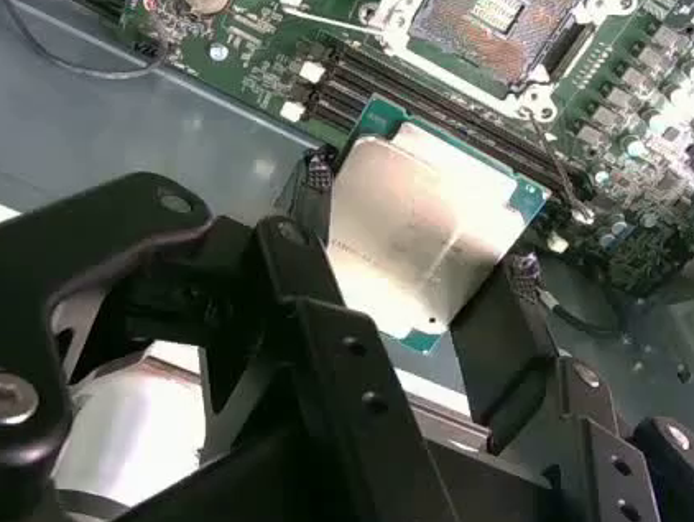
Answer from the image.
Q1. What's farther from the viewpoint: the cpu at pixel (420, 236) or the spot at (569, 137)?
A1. spot at (569, 137)

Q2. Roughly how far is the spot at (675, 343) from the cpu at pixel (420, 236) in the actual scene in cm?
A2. 19.7

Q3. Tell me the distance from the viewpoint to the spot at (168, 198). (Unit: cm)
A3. 10.8

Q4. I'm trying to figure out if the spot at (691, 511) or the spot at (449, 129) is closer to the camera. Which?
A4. spot at (691, 511)

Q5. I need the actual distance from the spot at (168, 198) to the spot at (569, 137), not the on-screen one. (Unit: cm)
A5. 24.8

